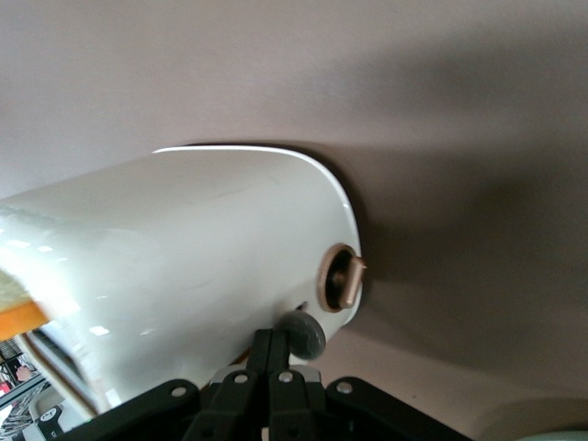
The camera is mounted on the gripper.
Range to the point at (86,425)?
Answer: 88 mm.
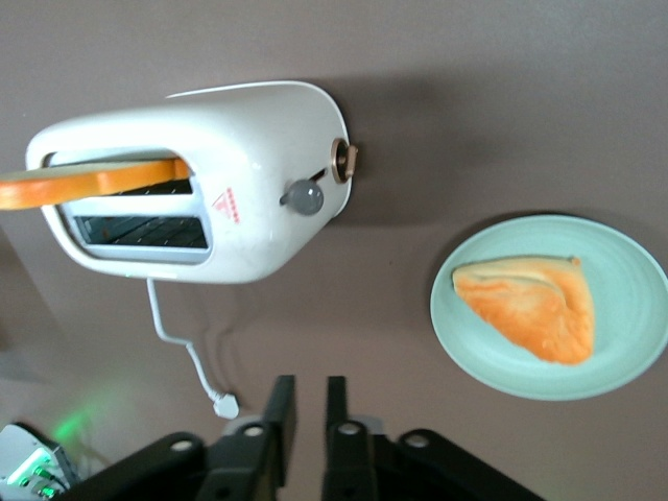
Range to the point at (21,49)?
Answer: 462 mm.
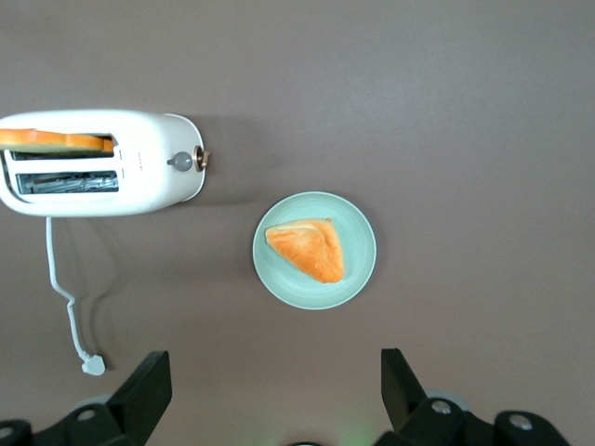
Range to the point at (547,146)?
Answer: 549 mm.
